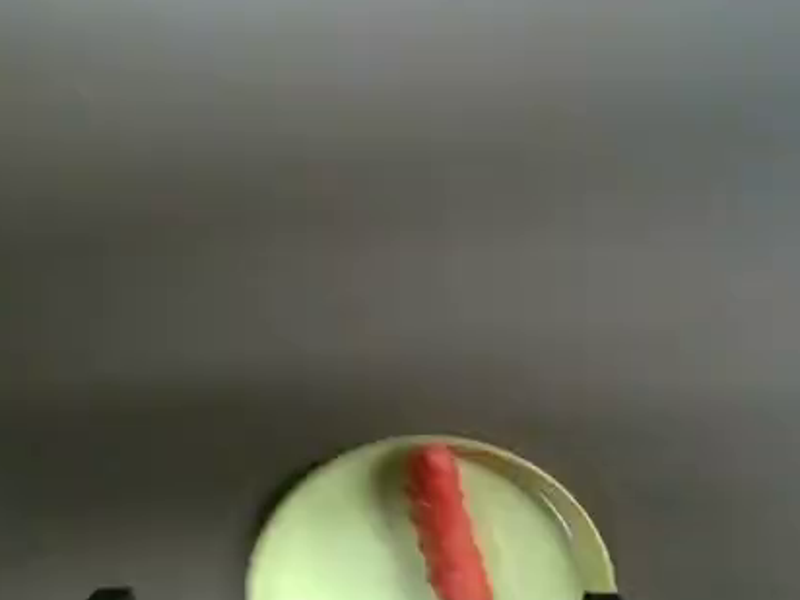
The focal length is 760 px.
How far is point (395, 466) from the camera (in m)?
0.38
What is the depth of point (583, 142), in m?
0.34
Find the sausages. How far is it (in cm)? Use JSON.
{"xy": [449, 534], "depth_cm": 35.9}
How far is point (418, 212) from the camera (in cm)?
35.3
